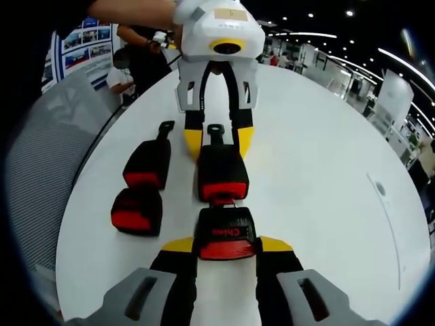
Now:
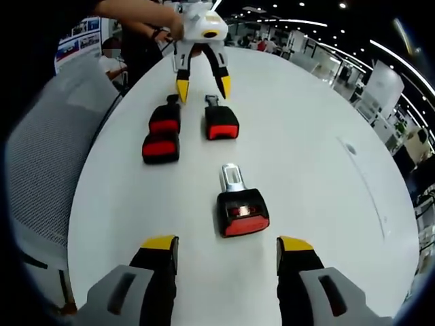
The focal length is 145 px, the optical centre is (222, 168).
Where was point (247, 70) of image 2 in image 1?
[262, 87]
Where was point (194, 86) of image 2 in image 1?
hidden
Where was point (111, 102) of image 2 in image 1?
[103, 124]
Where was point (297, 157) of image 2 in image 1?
[324, 220]
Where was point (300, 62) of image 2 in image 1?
[313, 77]
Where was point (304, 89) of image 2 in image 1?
[325, 110]
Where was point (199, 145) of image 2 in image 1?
[190, 210]
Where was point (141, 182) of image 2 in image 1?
[117, 253]
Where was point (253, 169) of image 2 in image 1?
hidden
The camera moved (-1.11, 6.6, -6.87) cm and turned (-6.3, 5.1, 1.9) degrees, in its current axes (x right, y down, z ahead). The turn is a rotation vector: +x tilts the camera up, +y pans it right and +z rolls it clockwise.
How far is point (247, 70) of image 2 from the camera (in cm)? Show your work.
In image 1: (262, 87)
Lens distortion: too large to triangulate
Estimated depth ~ 51.1 cm
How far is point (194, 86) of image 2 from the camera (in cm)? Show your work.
In image 1: hidden, so can't triangulate
Estimated depth ~ 34.9 cm
